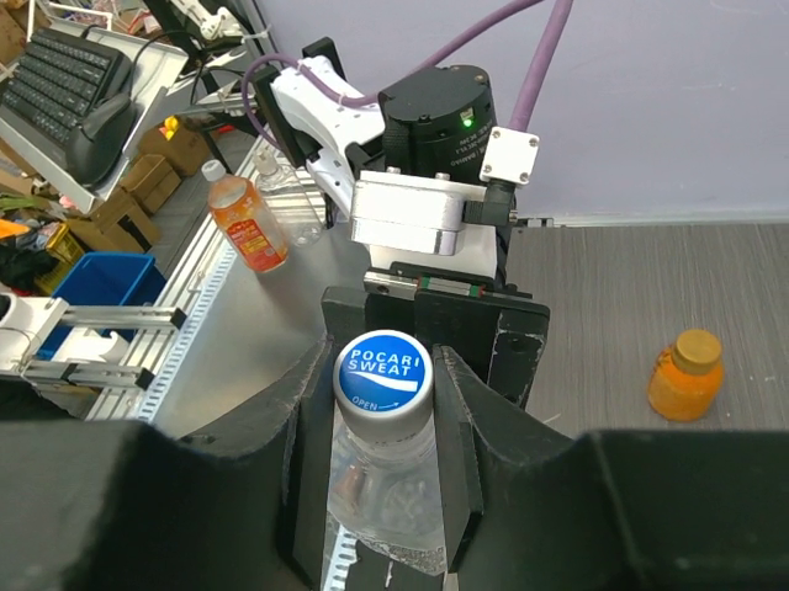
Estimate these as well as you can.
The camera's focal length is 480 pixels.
> Which object is physically narrower, the white cap at column 385, row 366 or the orange bottle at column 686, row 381?
(1) the orange bottle
(2) the white cap
(2) the white cap
> Moving the white cap at column 385, row 366 so it sits at the orange bottle: farther from the camera, or closer to the camera?
(1) farther
(2) closer
(1) farther
> Pick right or left: which side of the orange bottle is the white cap at column 385, row 366 on in the image?
(1) left
(2) right
(1) left
